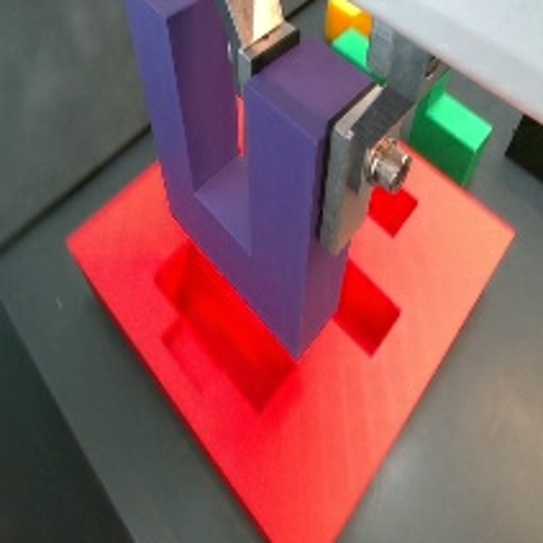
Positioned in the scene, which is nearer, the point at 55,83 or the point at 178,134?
the point at 178,134

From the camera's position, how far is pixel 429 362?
0.803ft

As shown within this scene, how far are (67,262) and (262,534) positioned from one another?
0.236 metres

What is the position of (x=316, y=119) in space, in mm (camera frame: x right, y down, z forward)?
(14, -35, 121)

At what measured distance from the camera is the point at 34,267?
0.343 metres

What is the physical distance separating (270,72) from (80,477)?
0.228 metres

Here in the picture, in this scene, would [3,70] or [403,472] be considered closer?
[403,472]

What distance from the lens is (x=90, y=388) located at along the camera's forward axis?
29.7 centimetres

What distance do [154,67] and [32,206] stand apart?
0.246m

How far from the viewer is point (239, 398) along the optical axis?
0.238 metres

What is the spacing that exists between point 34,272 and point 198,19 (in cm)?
26.3

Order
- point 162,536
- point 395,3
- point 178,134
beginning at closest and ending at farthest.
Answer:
point 395,3 → point 178,134 → point 162,536

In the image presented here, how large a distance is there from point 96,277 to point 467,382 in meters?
0.272

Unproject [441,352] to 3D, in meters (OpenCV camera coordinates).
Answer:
(0.106, 0.038, 0.247)

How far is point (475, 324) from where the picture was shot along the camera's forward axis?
0.314 m

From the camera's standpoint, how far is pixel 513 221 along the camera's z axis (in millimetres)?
356

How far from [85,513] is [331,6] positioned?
0.429m

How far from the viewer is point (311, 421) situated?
23.1cm

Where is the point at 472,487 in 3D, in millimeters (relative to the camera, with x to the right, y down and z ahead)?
(134, 108, 264)

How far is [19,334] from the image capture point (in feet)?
1.037

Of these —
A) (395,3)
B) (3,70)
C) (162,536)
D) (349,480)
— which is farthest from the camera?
(3,70)

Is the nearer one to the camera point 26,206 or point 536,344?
point 536,344

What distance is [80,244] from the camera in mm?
286
